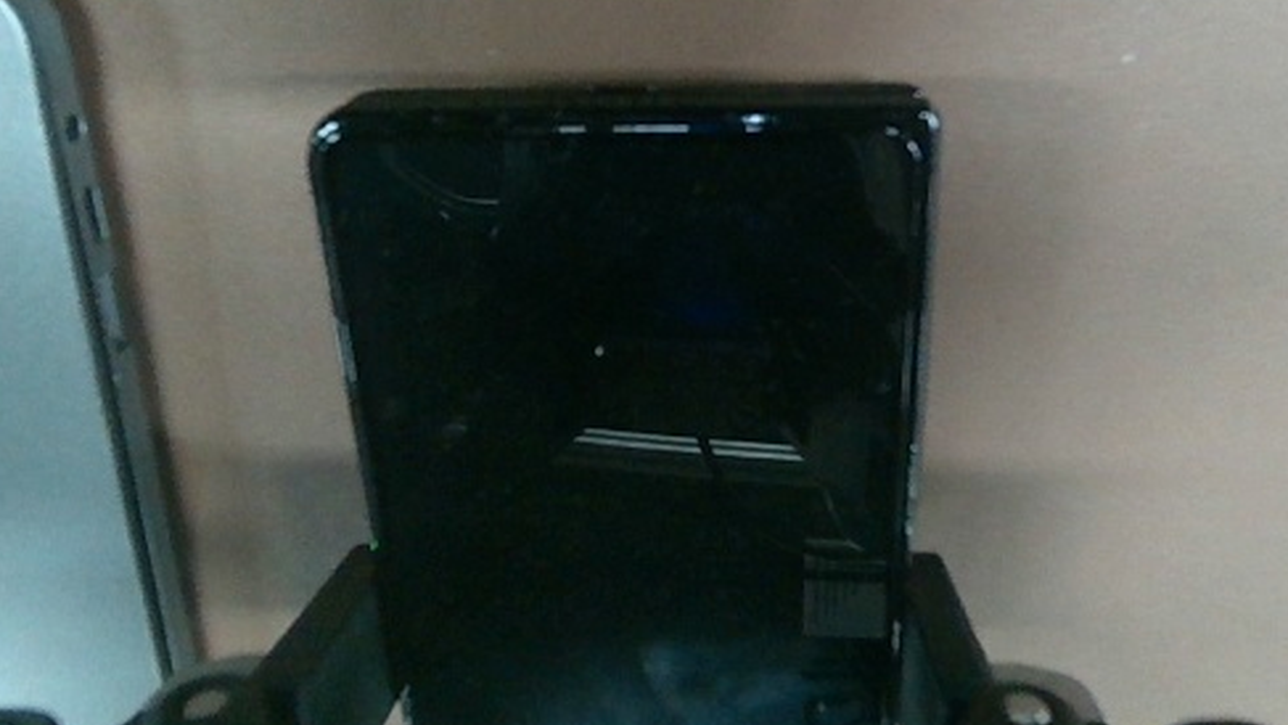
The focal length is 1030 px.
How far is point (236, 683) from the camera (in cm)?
11.6
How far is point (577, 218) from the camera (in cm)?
11.3
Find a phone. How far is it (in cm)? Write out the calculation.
Position in the image: (630, 305)
Edges: (365, 470), (912, 462)
Apparent size = √((912 − 365)² + (470 − 462)²) = 547 px
Actual size ≈ 6.7 cm
Distance from the camera = focal length × actual size ÷ apparent size = 1030 × 6.7 ÷ 547 = 12.6 cm
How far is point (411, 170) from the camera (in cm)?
11.2
